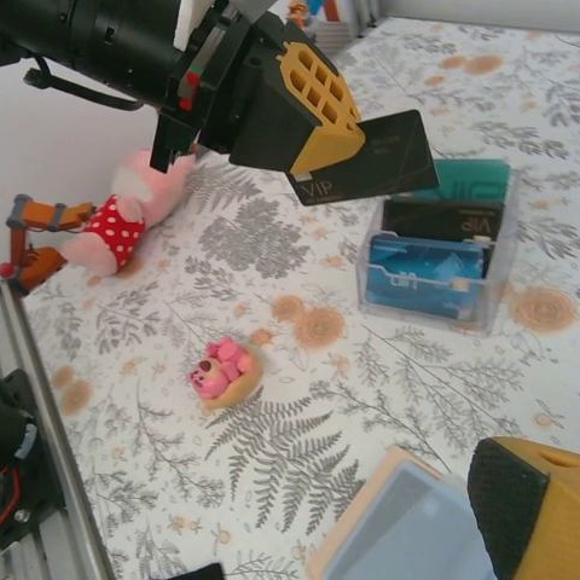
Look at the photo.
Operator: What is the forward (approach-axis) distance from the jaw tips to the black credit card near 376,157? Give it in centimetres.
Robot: 19.6 cm.
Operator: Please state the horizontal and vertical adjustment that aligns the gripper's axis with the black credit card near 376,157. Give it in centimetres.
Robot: 7.8 cm to the right; 2.2 cm up.
